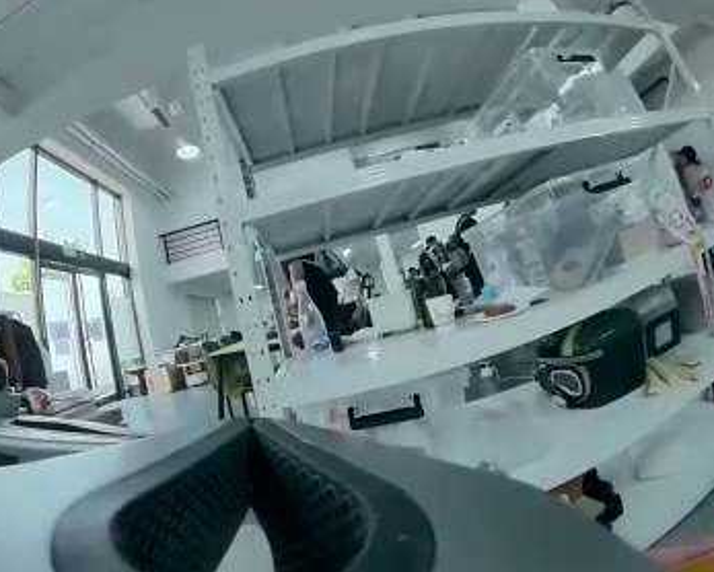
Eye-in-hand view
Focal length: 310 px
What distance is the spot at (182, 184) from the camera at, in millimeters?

About 5592 mm.

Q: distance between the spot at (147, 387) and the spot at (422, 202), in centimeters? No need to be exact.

About 528 cm.

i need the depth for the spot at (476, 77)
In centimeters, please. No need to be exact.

About 113 cm.

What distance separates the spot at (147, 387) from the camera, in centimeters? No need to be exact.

About 431 cm.

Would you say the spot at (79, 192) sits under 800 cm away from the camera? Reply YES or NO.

YES.

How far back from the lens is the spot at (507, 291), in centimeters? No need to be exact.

About 94 cm.

